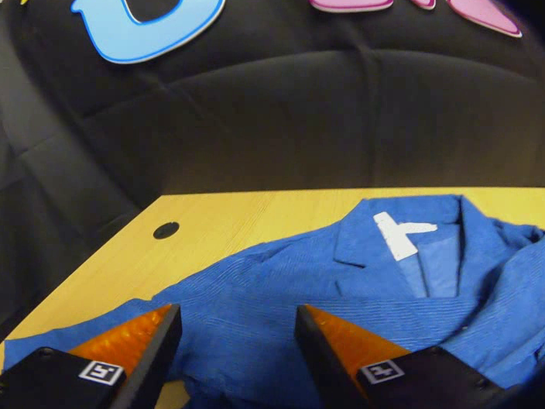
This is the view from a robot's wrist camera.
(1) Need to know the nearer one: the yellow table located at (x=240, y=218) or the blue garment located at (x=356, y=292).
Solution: The blue garment
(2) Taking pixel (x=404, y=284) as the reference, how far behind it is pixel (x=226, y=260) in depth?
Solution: 87 millimeters
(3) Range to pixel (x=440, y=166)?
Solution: 328 millimeters
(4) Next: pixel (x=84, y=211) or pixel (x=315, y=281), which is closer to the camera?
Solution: Pixel (x=315, y=281)
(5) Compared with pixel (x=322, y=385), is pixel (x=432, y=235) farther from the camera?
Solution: Yes
